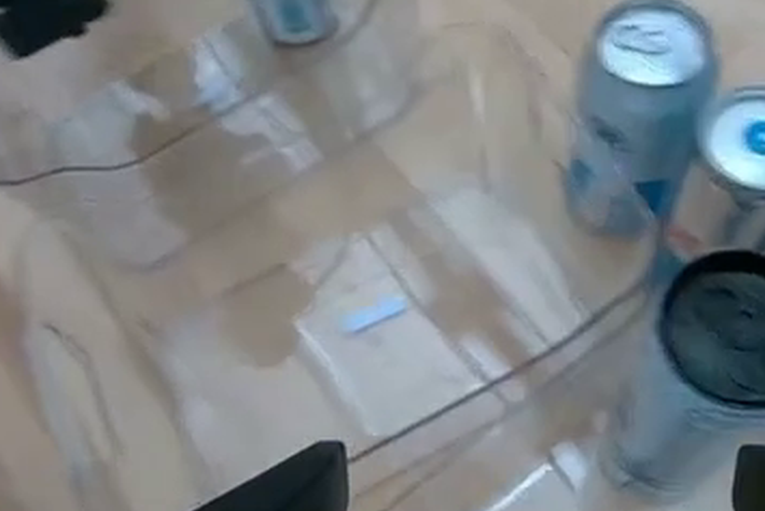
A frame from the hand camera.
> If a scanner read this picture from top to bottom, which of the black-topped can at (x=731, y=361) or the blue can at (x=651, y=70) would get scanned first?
the blue can
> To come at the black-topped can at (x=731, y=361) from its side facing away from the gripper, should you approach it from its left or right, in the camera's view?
right
